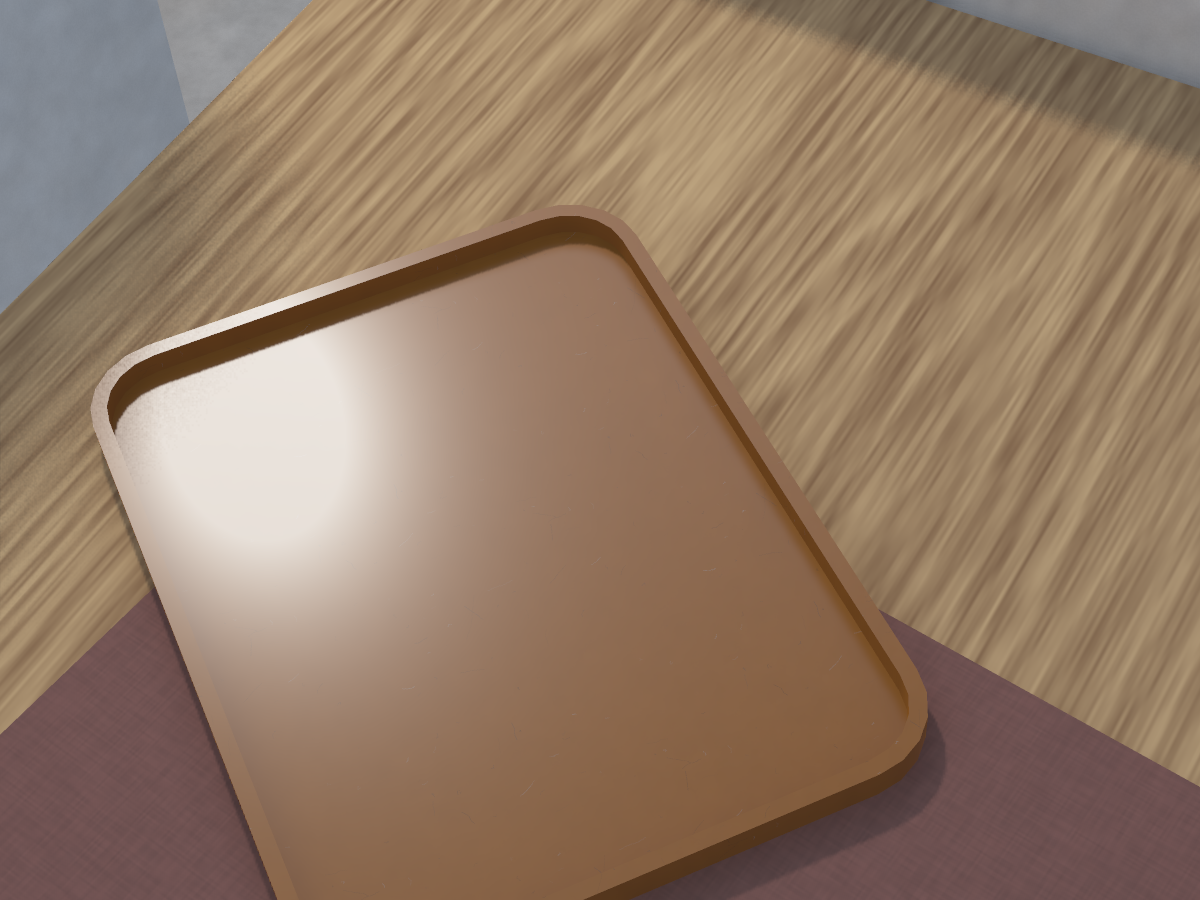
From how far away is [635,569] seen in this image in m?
0.745

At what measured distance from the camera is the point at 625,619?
73.2cm

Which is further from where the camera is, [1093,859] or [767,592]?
[767,592]

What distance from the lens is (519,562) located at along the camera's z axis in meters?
0.749

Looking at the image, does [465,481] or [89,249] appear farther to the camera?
[89,249]

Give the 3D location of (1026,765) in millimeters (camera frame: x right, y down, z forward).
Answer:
(131, 97, 693)

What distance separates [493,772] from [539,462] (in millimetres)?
124

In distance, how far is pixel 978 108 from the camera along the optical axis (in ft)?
2.894

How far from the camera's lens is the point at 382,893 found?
67.4 cm

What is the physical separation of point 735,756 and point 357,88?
0.350m

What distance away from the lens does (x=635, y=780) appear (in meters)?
0.694

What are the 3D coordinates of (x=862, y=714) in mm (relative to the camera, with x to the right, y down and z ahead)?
(82, 83, 705)

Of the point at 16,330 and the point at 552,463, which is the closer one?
the point at 552,463

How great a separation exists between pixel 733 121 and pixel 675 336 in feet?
0.394

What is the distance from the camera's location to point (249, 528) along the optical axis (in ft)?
2.508

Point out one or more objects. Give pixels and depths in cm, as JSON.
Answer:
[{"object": "tray", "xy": [499, 578], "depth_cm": 74.5}]

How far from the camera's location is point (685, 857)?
667 mm

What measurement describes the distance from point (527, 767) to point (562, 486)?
111mm
